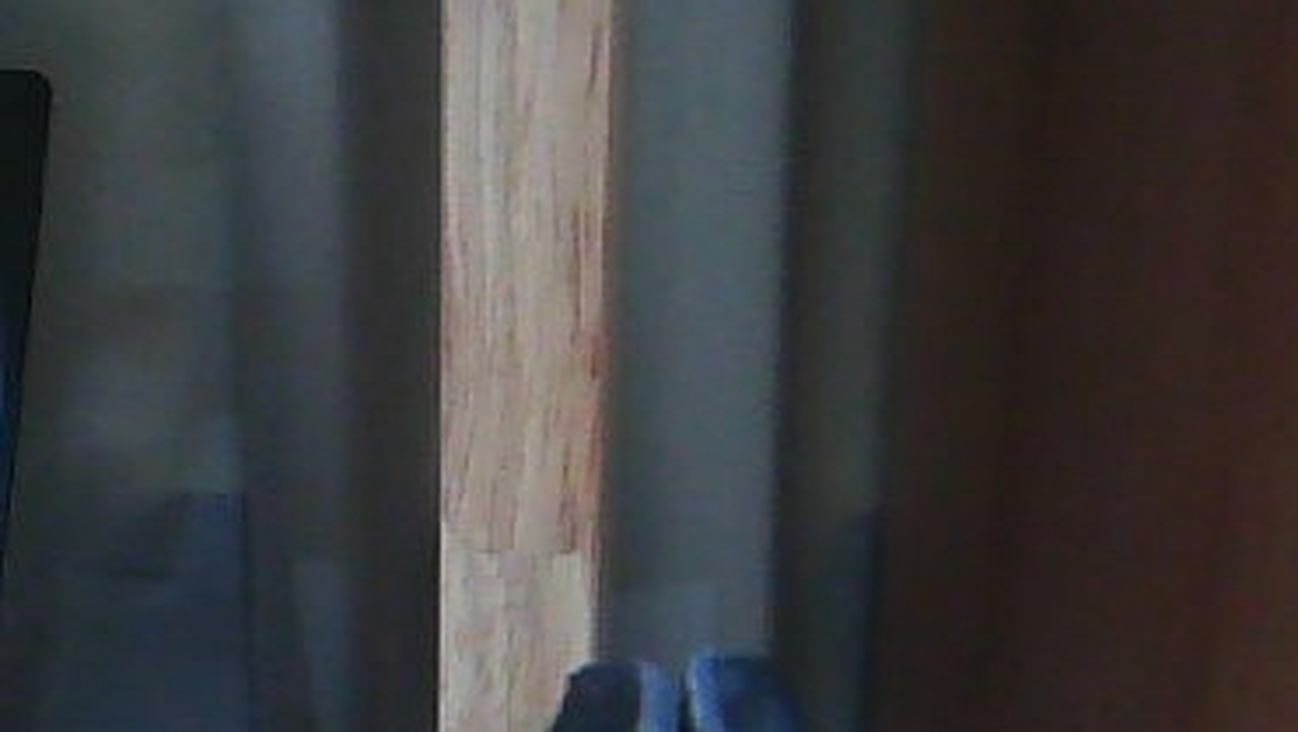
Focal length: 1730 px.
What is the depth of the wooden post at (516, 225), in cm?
23.1
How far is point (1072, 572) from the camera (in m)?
0.501
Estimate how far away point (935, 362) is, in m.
0.631
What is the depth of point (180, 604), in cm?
65.0
